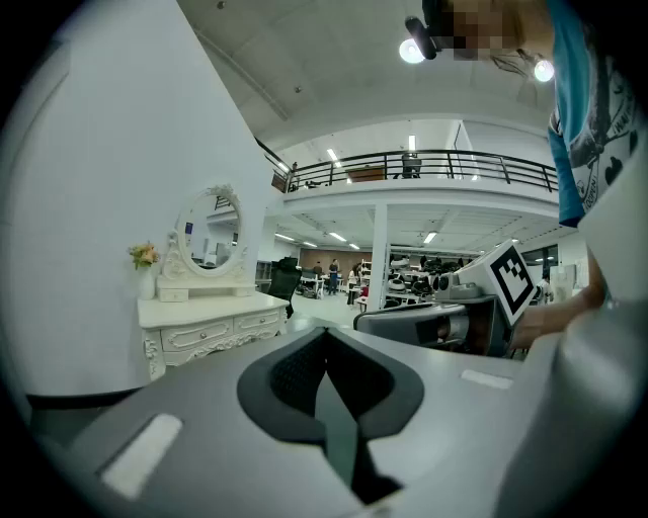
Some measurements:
depth to pixel x=270, y=223: 15.5 ft
pixel x=307, y=148-pixel x=374, y=278 closer to camera: pixel x=374, y=278
camera-to-pixel x=449, y=198 distance: 7.3 ft
closer to viewer pixel x=401, y=209 vs pixel x=288, y=249: pixel x=401, y=209
